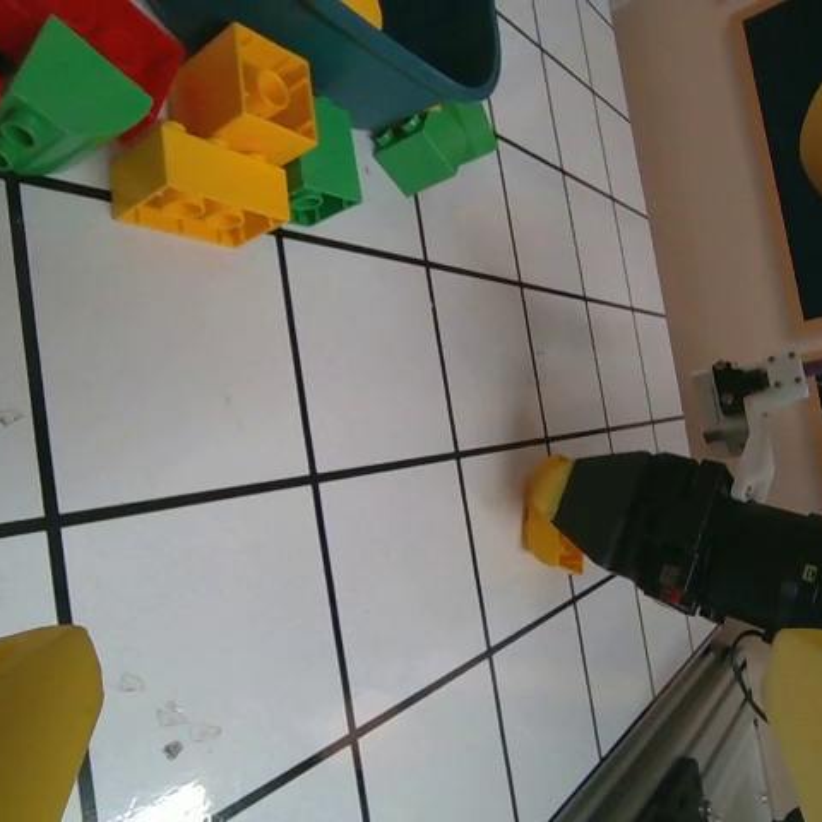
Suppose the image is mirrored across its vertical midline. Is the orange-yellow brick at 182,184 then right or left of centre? right
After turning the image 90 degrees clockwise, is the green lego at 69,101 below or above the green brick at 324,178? above
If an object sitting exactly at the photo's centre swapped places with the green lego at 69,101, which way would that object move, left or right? left
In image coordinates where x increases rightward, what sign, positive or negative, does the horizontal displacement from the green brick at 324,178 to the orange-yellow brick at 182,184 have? negative
